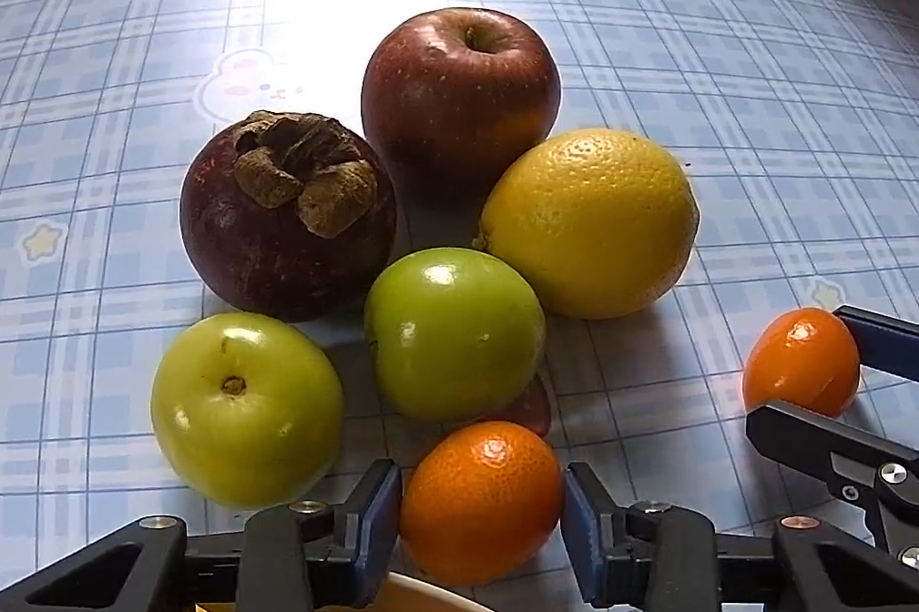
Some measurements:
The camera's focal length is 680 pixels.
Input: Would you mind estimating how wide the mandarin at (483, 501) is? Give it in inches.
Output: 1.5 in.
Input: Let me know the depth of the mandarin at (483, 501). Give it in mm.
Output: 136 mm.
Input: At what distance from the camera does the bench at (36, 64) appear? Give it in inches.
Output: 9.5 in.
